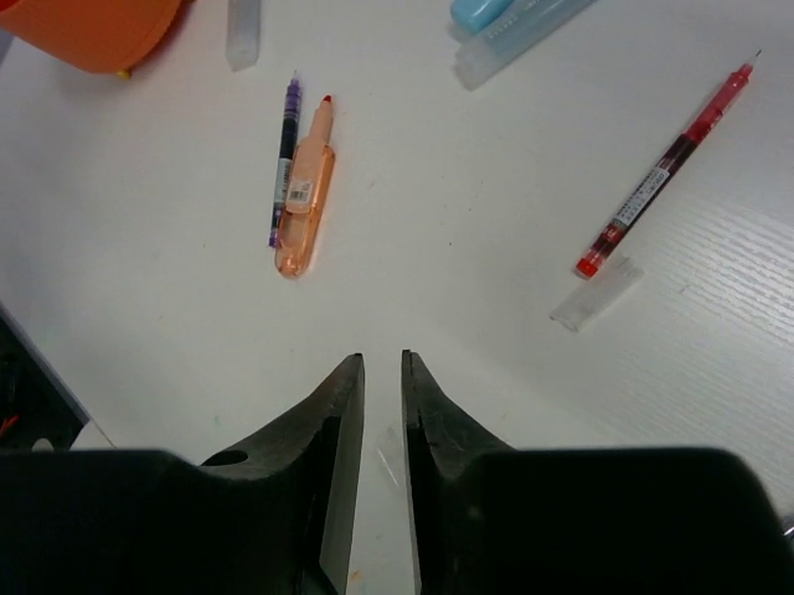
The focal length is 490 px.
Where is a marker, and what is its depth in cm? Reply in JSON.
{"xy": [682, 149], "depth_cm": 22.0}
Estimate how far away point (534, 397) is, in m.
0.238
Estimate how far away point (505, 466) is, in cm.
3.7
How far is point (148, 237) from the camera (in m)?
0.371
